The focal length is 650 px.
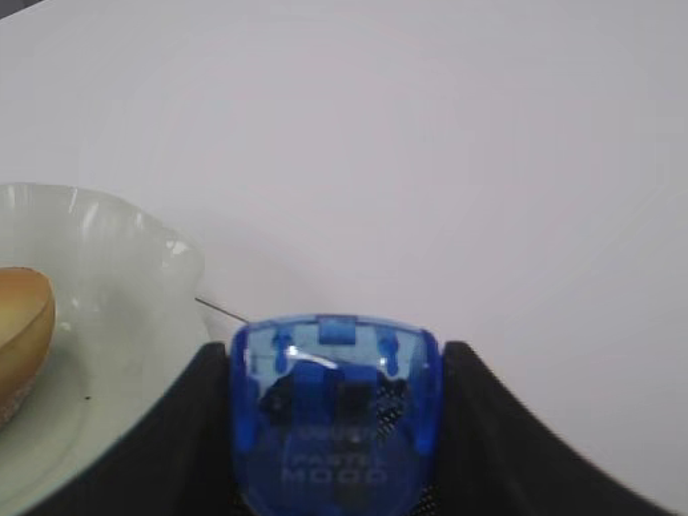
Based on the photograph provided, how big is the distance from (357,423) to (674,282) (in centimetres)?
30.7

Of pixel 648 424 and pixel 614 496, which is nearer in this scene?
pixel 614 496

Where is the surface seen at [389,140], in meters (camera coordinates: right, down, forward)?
(0.033, -0.085, 0.469)

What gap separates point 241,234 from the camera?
39.5 cm

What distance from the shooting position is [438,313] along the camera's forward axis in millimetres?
345

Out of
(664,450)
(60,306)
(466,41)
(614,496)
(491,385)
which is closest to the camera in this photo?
(614,496)

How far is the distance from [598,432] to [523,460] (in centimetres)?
23.4

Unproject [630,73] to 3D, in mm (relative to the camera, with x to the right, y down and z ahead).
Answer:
(232, -150, 530)

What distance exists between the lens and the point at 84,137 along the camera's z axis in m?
0.480

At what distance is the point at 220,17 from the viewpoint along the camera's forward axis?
2.105 ft

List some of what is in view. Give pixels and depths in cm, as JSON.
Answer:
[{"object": "blue sharpener", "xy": [334, 424], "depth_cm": 10.4}]

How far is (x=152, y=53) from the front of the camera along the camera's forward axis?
1.915 ft

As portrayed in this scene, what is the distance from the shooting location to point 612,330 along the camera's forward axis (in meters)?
0.333

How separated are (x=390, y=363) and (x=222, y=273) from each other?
278mm

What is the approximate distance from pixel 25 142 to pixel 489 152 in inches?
13.18

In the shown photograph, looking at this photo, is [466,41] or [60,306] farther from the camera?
[466,41]

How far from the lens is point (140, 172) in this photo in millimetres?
446

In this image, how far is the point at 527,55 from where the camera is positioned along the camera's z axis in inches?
22.04
